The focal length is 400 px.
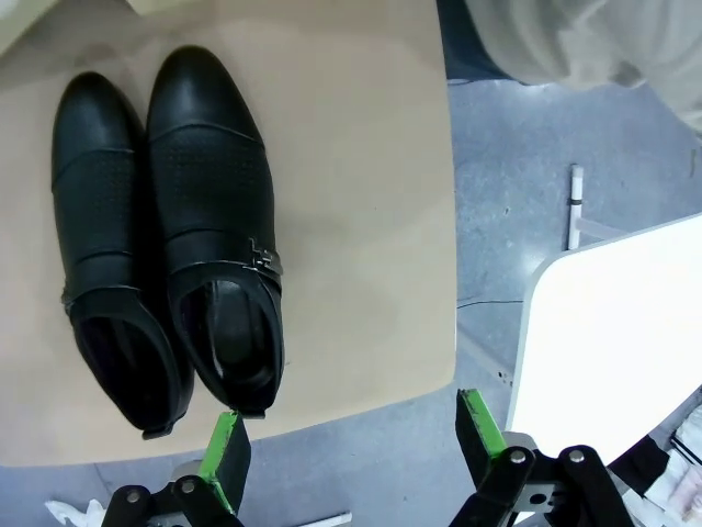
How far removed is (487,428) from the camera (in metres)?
0.11

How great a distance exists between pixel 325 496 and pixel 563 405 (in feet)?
4.74

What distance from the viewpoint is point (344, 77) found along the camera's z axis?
11.89 inches

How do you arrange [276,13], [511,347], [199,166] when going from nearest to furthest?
[199,166] → [276,13] → [511,347]

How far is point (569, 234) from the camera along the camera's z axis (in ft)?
5.05

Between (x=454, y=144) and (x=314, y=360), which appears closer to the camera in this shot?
(x=314, y=360)

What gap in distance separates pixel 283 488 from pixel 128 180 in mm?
1663

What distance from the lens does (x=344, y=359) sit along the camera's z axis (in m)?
0.39

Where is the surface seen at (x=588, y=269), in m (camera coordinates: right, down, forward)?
(0.308, -0.004, 0.456)

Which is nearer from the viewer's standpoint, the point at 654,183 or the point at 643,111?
the point at 643,111

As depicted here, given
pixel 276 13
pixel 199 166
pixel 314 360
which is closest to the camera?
pixel 199 166

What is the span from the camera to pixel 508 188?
55.35 inches

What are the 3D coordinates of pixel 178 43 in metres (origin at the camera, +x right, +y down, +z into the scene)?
(-0.135, -0.179, 0.256)

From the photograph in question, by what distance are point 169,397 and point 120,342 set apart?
0.05 m

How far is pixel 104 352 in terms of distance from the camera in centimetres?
22.8

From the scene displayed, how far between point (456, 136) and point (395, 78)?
106.8cm

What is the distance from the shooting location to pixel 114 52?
0.24 m

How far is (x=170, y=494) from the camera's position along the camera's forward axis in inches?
3.48

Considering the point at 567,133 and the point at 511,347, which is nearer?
the point at 567,133

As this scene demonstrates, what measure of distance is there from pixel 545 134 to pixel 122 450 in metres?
1.62

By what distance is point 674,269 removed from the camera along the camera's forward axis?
551 millimetres

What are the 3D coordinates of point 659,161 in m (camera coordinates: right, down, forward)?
(1.677, -0.601, 1.645)

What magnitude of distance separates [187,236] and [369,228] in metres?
0.17
